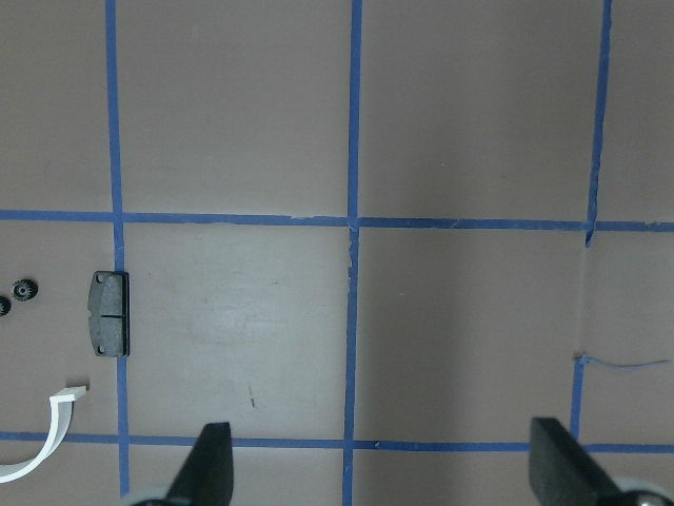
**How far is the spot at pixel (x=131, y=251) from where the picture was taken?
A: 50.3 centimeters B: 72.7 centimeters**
A

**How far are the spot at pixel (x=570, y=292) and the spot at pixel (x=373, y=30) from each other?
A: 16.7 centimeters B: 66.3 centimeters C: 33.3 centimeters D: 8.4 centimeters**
C

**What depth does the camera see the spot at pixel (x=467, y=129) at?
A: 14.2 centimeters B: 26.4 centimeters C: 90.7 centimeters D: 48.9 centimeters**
D

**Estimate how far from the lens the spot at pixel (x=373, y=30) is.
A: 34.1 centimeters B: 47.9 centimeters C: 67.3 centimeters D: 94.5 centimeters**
B

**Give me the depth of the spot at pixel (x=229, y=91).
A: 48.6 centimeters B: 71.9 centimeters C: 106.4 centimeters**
A

